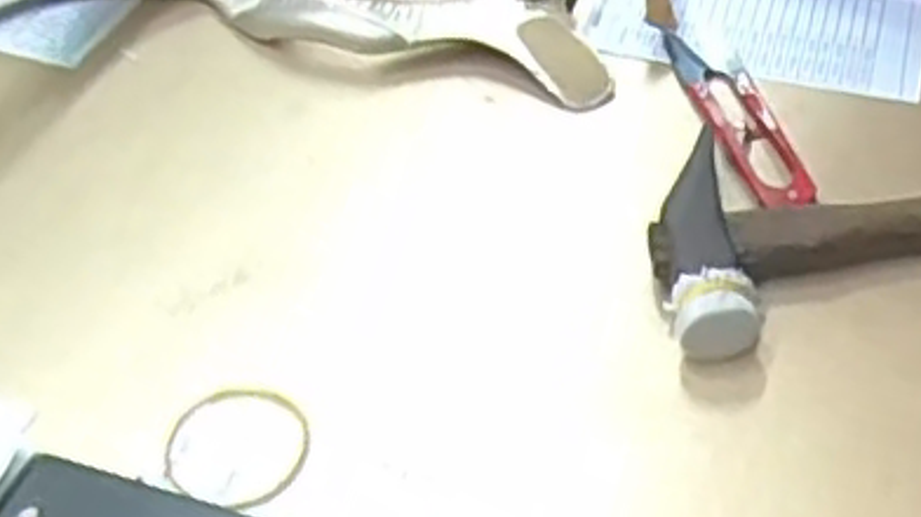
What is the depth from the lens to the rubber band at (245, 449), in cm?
41.2
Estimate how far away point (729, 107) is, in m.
0.517
